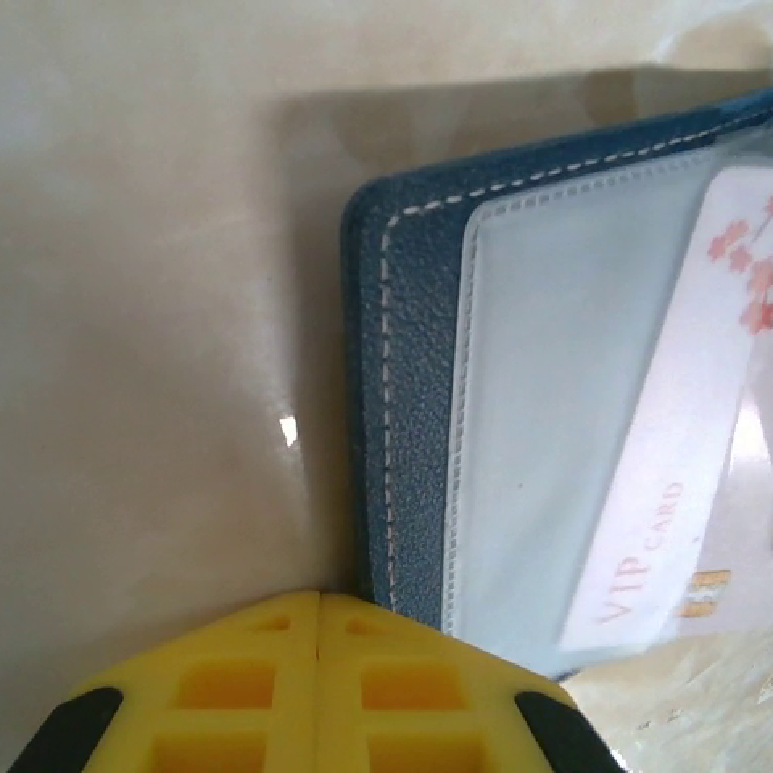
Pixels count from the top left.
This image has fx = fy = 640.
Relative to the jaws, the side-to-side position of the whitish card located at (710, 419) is 6 cm right.
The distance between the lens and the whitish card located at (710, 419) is 10 cm.
